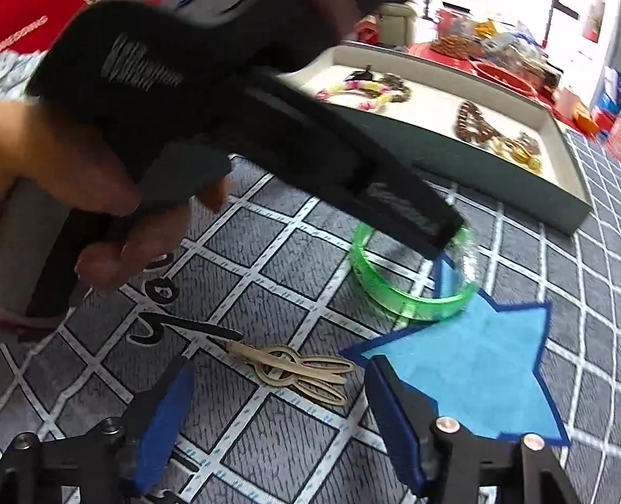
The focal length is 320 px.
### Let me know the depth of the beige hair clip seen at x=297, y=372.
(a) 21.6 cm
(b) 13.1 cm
b

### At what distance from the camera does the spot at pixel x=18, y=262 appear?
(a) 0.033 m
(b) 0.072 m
b

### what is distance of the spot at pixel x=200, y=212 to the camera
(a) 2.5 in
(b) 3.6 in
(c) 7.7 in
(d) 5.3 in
c

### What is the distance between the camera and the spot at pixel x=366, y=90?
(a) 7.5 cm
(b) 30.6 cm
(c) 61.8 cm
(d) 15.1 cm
b

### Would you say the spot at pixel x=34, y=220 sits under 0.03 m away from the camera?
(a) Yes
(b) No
b

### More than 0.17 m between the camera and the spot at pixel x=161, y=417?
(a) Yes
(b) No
b

